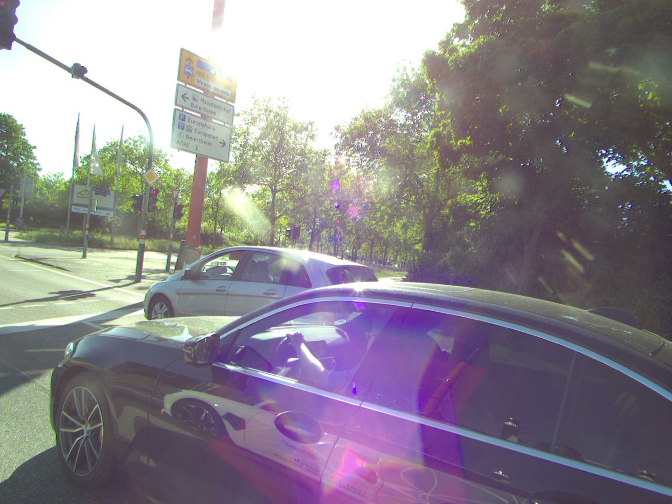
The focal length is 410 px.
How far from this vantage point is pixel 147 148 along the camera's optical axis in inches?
1577

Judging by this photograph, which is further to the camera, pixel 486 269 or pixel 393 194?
pixel 393 194

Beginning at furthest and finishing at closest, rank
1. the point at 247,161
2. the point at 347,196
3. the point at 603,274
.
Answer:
the point at 247,161
the point at 347,196
the point at 603,274

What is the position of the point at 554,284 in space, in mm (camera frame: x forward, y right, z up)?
(13372, 7089, -1001)

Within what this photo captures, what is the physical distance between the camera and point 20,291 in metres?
9.34

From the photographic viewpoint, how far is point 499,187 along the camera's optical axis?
12.2 m

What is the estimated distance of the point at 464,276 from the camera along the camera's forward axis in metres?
15.3

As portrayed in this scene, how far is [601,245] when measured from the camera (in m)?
14.8

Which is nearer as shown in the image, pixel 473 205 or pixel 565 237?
pixel 473 205

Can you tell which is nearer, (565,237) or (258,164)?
(565,237)

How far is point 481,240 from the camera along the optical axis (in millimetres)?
17180

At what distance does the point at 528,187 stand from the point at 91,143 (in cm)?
3693

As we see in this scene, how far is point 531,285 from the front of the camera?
45.1 ft

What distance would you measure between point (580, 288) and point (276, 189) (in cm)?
2797

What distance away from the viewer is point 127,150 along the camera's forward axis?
39.9m

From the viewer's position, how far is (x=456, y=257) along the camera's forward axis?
667 inches

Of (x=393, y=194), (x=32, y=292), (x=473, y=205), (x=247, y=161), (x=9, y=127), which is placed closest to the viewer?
(x=32, y=292)

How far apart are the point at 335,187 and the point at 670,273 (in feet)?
85.3

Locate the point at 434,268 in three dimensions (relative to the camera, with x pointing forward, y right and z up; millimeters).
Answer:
(17690, 4196, -668)

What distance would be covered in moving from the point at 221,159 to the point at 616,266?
13.5 m

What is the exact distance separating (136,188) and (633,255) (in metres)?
42.1

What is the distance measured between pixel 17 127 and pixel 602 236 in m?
67.1

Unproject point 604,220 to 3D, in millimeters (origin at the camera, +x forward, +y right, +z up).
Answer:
(14685, 9560, 1063)
